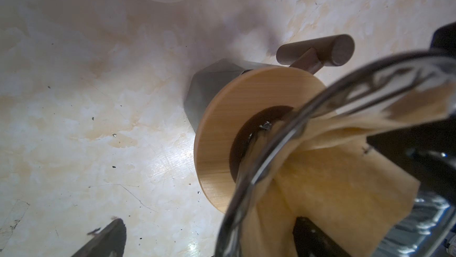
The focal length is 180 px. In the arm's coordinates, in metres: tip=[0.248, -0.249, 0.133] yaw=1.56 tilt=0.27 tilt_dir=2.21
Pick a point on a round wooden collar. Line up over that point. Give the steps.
Round wooden collar: pixel (215, 149)
Going straight down, the gripper lands at: (183, 143)
Error right in the image ≈ 0.010 m
Error up in the image ≈ 0.036 m (measured parallel to the ground, though from here the point appears below the landing spot)
Image right, in the arm's axes = (cos(yaw), sin(yaw)) = (cos(1.56), sin(1.56)) = (0.011, 1.000)
Image up, in the arm's axes = (-sin(yaw), cos(yaw)) = (-1.000, 0.011)
Move = error right × image right + error up × image up = 0.010 × (0.011, 1.000) + 0.036 × (-1.000, 0.011) = (-0.036, 0.010) m
New position = tip + move = (0.248, -0.249) + (-0.036, 0.010) = (0.212, -0.239) m
Length of the move = √((-0.036)² + 0.010²) = 0.037 m
Lined up before moving (within 0.02 m)? 0.037 ≥ 0.02, so no
